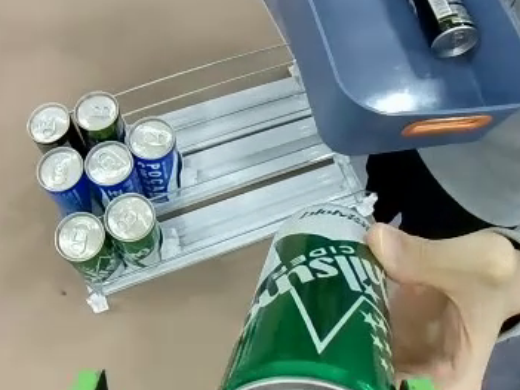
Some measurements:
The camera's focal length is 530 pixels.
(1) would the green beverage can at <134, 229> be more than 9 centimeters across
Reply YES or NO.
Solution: NO
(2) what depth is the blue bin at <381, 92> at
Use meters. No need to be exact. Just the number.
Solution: 0.48
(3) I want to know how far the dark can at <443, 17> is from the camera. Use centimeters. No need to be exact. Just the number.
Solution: 45
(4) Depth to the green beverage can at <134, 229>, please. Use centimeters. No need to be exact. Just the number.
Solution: 52
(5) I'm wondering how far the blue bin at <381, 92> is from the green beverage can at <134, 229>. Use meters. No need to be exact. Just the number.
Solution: 0.27
